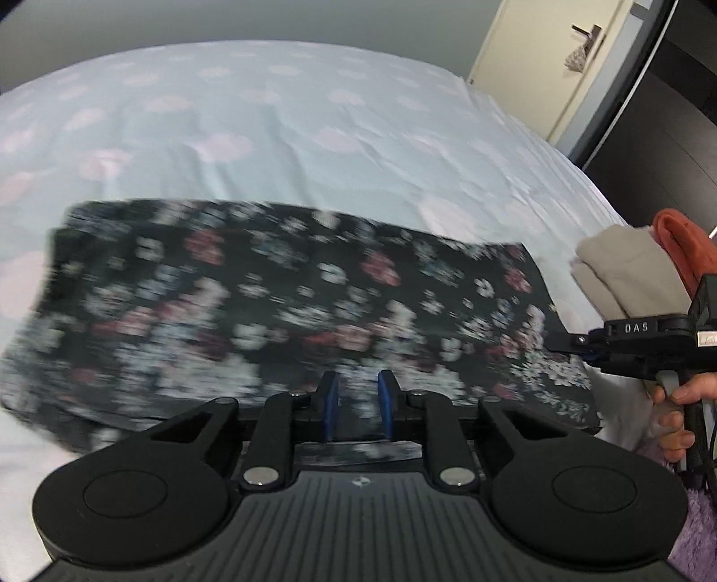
Seen from the camera, the spot at pixel (191, 303) lies at a depth of 19 cm.
Seen from the camera, the spot at pixel (626, 423) lies at a depth of 25 cm.
The picture puts the spot at pixel (402, 155) at a depth of 44 cm.
From the camera's viewpoint, the closer of the spot at pixel (604, 142) and the spot at pixel (249, 95) is the spot at pixel (249, 95).
From the lens, the spot at pixel (517, 41) is about 141 cm away.
